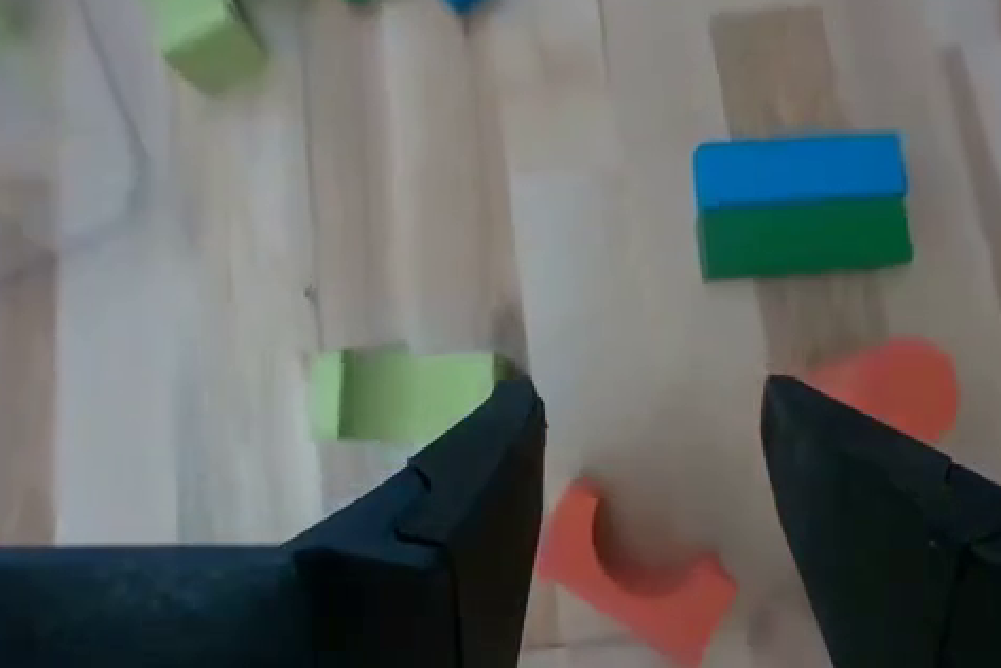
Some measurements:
> I'd like to know the width of the blue bar at (x=845, y=166). Measure in millimetres.
Approximately 24 millimetres.
> Find the depth of the blue bar at (x=845, y=166). Measure in millimetres.
Approximately 252 millimetres.
> How much does the blue bar at (x=845, y=166) measure along its longest side, in millimetres?
Approximately 77 millimetres.
